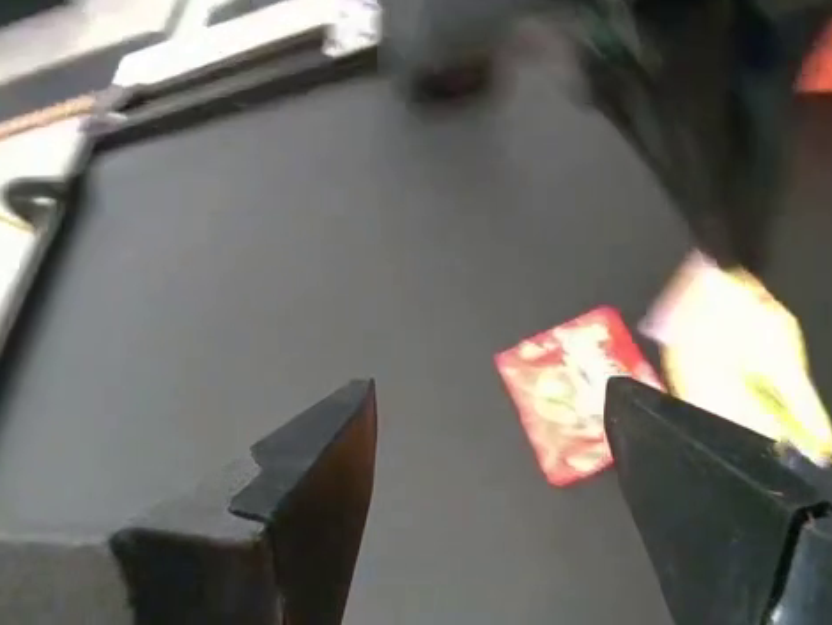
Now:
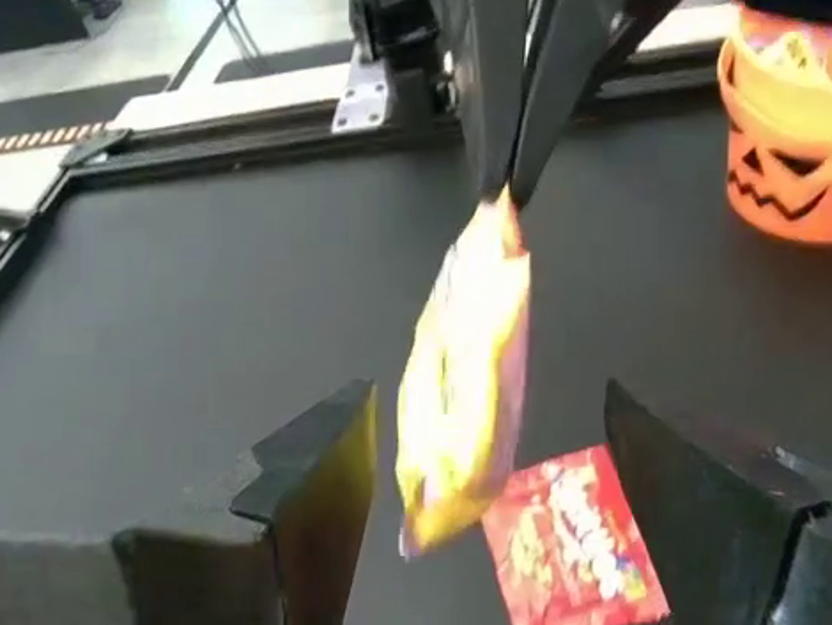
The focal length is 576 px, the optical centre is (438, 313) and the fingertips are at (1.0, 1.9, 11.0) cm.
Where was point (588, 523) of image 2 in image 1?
[604, 373]
